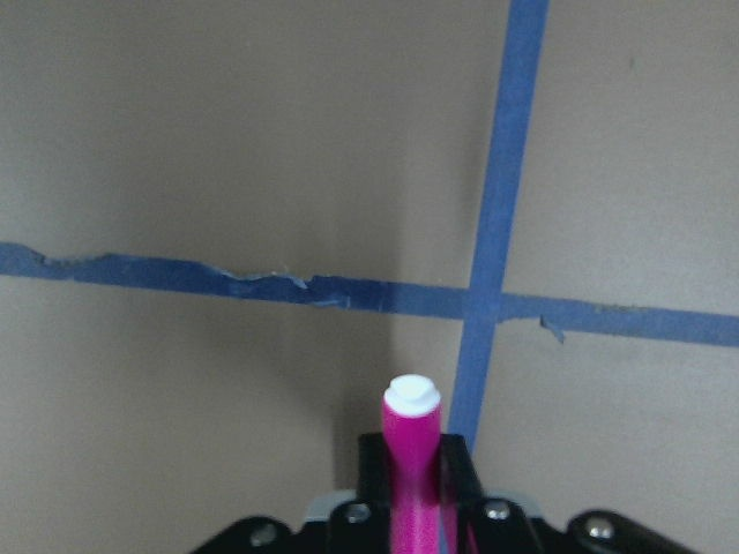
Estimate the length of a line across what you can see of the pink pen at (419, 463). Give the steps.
Actual size ≈ 1.3 cm
Opposite edges: (390, 464), (438, 463)
Size in the image = √((438 - 390)² + (464 - 463)²) = 48 px
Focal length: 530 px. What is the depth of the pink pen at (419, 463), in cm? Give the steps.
Depth = focal length × actual size / size in the image = 530 × 1.3 / 48 = 14.4 cm
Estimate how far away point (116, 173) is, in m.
0.15
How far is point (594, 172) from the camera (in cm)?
14.7
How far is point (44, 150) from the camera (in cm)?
14.6
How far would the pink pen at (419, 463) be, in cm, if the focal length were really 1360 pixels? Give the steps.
Depth = focal length × actual size / size in the image = 1360 × 1.3 / 48 = 36.8 cm
